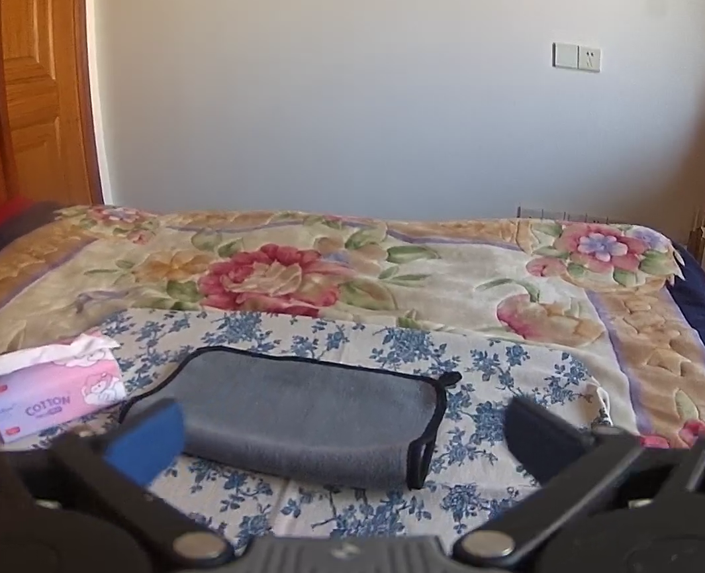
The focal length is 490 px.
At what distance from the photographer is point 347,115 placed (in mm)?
1677

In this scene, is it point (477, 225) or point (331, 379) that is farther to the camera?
point (477, 225)

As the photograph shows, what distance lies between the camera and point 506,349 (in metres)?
0.582

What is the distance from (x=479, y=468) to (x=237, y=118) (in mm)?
1669

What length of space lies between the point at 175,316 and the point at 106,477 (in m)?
0.647

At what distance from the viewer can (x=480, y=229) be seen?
96.9cm

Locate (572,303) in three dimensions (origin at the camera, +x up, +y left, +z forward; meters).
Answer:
(-0.027, -0.349, 0.726)

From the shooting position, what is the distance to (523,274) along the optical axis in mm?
820

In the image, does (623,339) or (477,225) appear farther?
(477,225)

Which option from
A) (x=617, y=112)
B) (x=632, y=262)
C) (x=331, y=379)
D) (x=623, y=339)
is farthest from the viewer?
(x=617, y=112)

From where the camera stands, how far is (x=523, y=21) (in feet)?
4.593

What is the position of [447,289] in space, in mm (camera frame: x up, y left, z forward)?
(-5, -151, 776)

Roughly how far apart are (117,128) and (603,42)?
6.400ft

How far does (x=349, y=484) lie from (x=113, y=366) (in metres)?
0.275

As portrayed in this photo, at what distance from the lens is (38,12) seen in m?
1.390

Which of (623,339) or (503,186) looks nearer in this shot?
(623,339)

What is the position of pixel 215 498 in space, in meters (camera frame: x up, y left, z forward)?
(-0.178, 0.114, 0.373)

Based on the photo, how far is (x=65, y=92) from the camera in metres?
1.643

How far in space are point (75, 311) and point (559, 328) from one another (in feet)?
2.493

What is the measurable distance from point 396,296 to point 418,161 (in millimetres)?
1044

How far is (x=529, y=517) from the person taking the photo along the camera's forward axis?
0.202 ft

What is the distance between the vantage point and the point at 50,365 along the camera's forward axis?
16.96 inches

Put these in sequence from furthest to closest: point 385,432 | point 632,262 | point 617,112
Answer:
point 617,112 > point 632,262 > point 385,432
